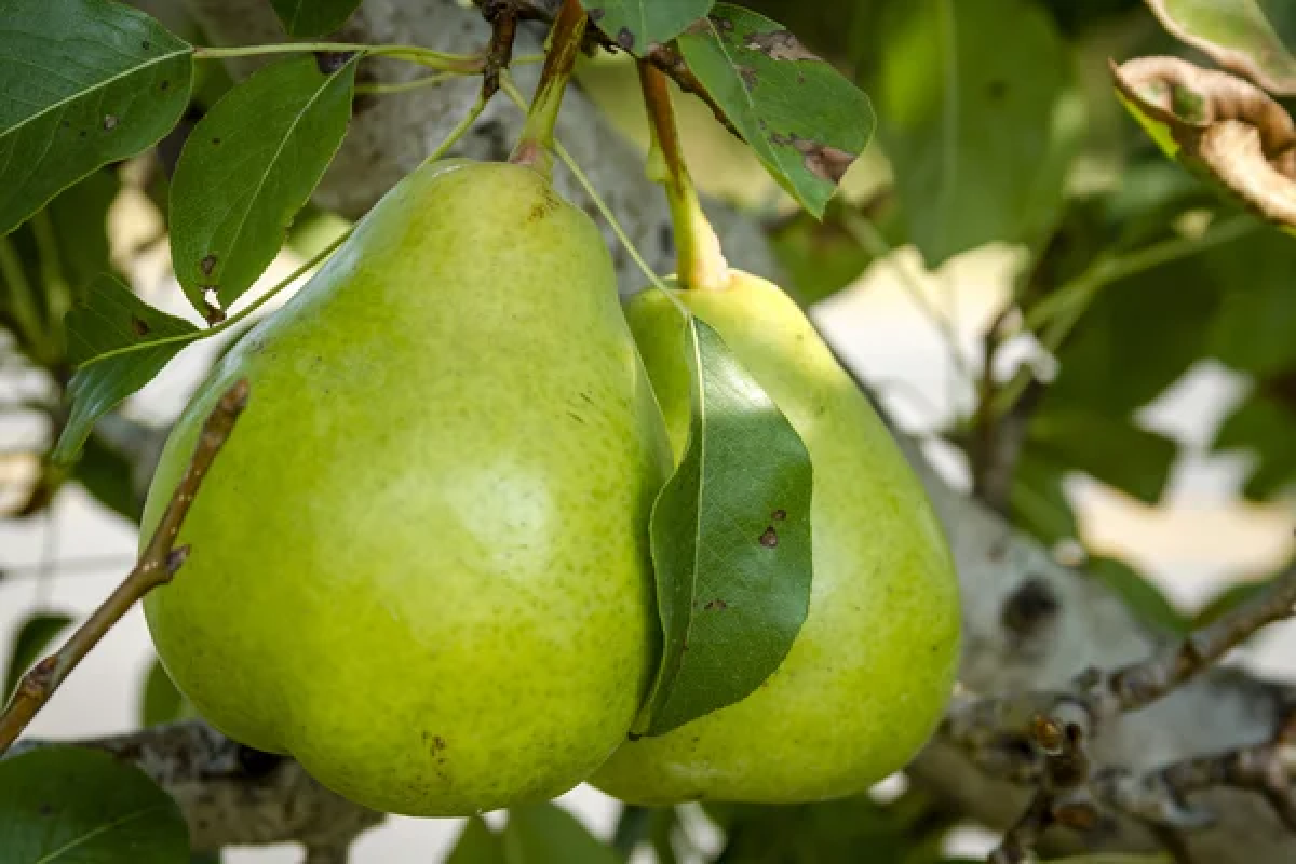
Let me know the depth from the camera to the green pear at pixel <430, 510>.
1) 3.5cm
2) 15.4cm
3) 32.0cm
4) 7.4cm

3)

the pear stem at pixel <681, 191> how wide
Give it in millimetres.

5mm

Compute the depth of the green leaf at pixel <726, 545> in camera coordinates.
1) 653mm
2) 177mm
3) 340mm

3)

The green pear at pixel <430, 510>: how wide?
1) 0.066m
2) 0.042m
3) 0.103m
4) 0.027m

1)

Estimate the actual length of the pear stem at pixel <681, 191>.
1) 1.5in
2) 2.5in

1)

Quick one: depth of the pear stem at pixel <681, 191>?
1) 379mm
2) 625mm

1)

